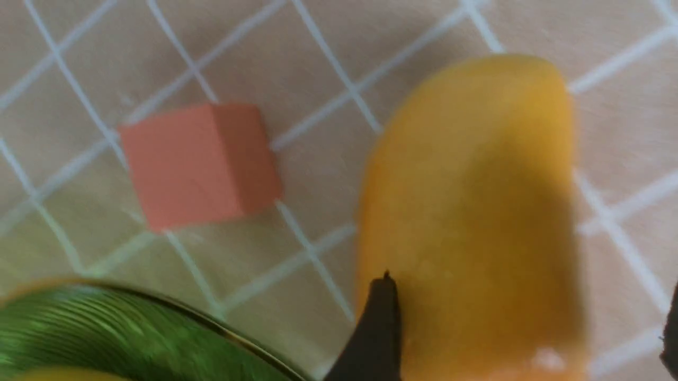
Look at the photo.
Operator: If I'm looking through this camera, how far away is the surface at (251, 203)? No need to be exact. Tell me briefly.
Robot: Somewhere near 17 cm.
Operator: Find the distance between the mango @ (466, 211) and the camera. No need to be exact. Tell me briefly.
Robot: Looks like 12 cm.
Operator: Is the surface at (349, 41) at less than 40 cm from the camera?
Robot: Yes.
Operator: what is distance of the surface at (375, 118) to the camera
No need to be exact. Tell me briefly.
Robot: 19 cm or so.
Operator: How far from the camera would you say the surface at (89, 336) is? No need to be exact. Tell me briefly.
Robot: Approximately 21 cm.
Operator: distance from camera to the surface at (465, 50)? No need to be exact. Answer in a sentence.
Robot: It's roughly 17 cm from the lens.
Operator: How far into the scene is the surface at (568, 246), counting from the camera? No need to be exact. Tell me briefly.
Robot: 12 cm from the camera.
